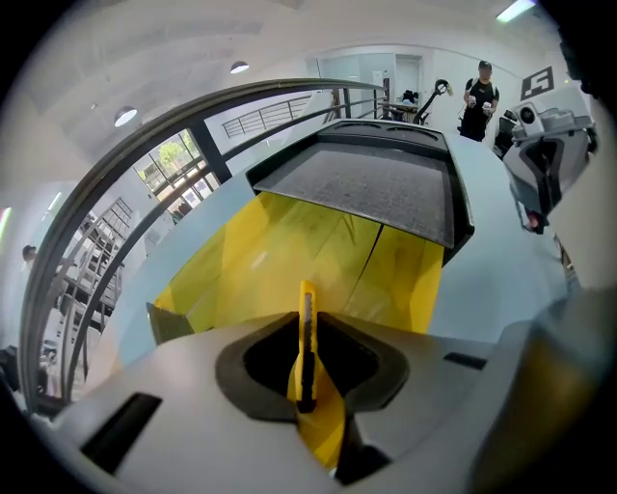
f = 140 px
Work out how far the grey grainy panel @ x=382, y=185 is from the camera's viewpoint.
Options: 18.7 cm | 3.9 cm | 6.5 cm | 11.0 cm
11.0 cm
Let me know the depth of the glossy yellow open box @ x=284, y=244.
Options: 16.8 cm | 23.9 cm
16.8 cm
Compute the depth of pixel x=222, y=229 in camera coordinates.
Options: 3.2 cm | 6.9 cm | 15.0 cm
15.0 cm
Quick one: depth of pixel x=388, y=158?
Options: 6.3 cm | 9.3 cm | 4.2 cm | 13.9 cm
13.9 cm
Find the distance between pixel x=294, y=173 and the camera.
Options: 15.2 cm | 9.4 cm
15.2 cm
How far is pixel x=209, y=290 from me, looking through this camera?
Options: 14.6 cm | 31.8 cm
14.6 cm
